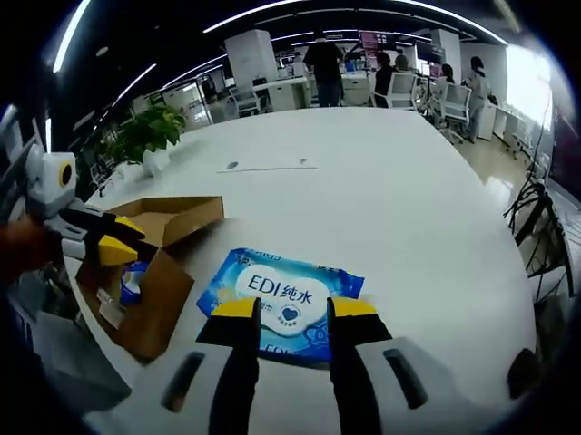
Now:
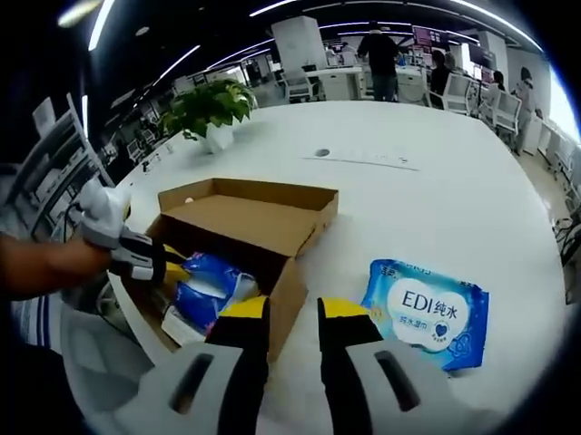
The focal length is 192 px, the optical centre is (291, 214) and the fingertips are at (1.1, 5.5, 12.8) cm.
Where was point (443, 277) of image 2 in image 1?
[297, 263]
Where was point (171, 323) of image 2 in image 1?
[105, 308]
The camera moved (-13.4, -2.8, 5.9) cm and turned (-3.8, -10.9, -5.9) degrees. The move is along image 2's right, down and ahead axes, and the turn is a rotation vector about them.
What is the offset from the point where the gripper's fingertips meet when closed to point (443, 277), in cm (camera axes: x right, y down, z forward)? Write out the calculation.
Same point in image 1: (297, 263)
Lens distortion: too large to triangulate
Depth by eye: about 16.3 cm
Right of the camera: about 17.9 cm
Down from the camera: about 7.5 cm
Offset = (right, down, depth) - fingertips = (17.9, 7.5, 16.3) - (1.1, 5.5, 12.8) = (16.8, 2.0, 3.5) cm
If I closed now, would that point be between the fingertips? no
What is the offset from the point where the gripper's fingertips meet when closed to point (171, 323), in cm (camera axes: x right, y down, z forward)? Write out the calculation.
Same point in image 1: (105, 308)
Lens distortion: too large to triangulate
Depth by eye: about 17.5 cm
Right of the camera: about -14.9 cm
Down from the camera: about 13.6 cm
Offset = (right, down, depth) - fingertips = (-14.9, 13.6, 17.5) - (1.1, 5.5, 12.8) = (-16.0, 8.1, 4.7) cm
If I closed now, would that point be between the fingertips? no
